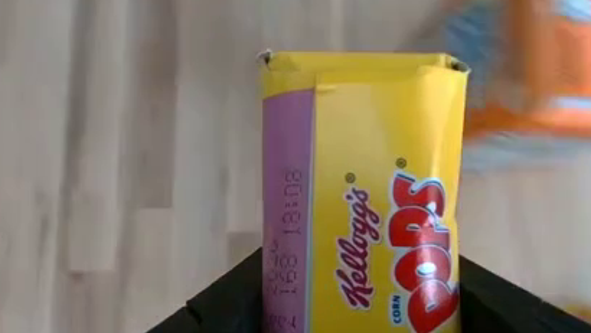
Which sits further from the lens, the point at (385, 105) or the point at (276, 36)?
Answer: point at (276, 36)
distance from camera to the point at (374, 297)? I need it in millimeters. Just the number.
Answer: 72
Camera-to-point at (440, 62) range? I need it in millimeters. Just the number.
Answer: 79
The point at (208, 201) and the point at (314, 286): which one is nearer to the camera?
Answer: point at (314, 286)
What's the depth of the point at (388, 150) in this frame? I need it in millimeters. Just the number.
Answer: 75
Determine the distance from the point at (276, 36) to the point at (385, 105). I need it in millimeters. Just the number.
Answer: 362
In three-dimensional space, how far apart are the point at (440, 62) and the point at (208, 201)? I need it in millimeters. Just the number.
Answer: 328
